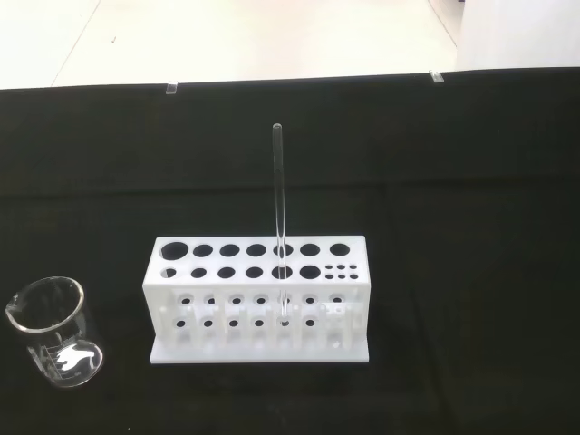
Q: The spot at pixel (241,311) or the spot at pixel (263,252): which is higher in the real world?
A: the spot at pixel (263,252)
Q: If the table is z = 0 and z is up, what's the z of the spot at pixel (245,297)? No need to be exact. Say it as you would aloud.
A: sixty-seven millimetres
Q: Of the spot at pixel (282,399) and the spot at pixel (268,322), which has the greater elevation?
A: the spot at pixel (268,322)
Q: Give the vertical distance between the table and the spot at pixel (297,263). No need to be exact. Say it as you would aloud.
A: ninety-one millimetres
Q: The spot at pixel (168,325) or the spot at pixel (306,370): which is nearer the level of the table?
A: the spot at pixel (306,370)
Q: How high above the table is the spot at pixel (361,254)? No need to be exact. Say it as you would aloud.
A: ninety-two millimetres
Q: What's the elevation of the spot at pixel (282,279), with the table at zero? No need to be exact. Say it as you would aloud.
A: eighty-seven millimetres
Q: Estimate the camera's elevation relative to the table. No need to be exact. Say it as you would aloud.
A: four hundred ninety-nine millimetres
